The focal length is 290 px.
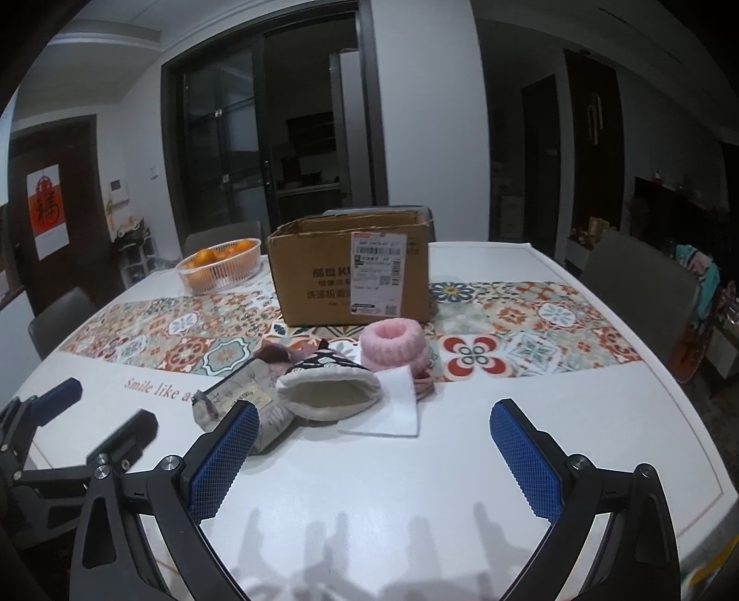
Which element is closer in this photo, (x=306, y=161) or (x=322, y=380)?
(x=322, y=380)

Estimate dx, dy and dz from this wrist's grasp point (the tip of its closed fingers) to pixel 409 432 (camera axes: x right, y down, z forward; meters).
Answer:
(0.034, 0.075, 0.133)

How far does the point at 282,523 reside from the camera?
185 millimetres

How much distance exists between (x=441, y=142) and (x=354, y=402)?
1.529 meters

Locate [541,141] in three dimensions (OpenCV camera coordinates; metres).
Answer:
(1.896, -1.995, 2.330)

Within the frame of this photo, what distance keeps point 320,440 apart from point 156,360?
1.184 feet

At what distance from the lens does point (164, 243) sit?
5.764 feet

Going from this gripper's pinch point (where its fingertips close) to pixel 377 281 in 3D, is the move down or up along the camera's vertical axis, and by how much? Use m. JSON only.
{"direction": "up", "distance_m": 0.089}

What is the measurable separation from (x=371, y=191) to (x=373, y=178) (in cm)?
11.2

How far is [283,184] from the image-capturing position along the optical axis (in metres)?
3.473

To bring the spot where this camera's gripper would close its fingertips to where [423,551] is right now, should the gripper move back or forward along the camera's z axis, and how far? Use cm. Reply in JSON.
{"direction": "forward", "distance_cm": 3.1}

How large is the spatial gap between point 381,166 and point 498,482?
1582 millimetres

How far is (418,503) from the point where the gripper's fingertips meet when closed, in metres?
0.141

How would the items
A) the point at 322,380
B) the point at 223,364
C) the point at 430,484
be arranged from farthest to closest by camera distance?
the point at 223,364 → the point at 322,380 → the point at 430,484

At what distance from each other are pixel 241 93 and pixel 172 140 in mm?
624

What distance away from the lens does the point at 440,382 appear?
323 mm

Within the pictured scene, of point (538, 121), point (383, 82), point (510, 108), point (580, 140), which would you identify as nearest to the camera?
point (383, 82)

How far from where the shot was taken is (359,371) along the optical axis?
26.8 centimetres

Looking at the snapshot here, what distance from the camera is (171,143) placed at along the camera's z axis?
1379 millimetres

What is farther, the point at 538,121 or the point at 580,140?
the point at 538,121

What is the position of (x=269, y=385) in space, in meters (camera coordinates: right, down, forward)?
(-0.108, 0.069, 0.277)

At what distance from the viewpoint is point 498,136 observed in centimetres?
283.1

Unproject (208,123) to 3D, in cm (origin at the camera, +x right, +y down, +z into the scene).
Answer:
(-114.7, -136.4, 139.2)

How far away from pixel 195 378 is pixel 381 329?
0.282m

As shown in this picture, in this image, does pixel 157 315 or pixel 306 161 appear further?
pixel 306 161

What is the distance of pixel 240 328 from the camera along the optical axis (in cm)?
47.2

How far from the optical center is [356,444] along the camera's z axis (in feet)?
0.846
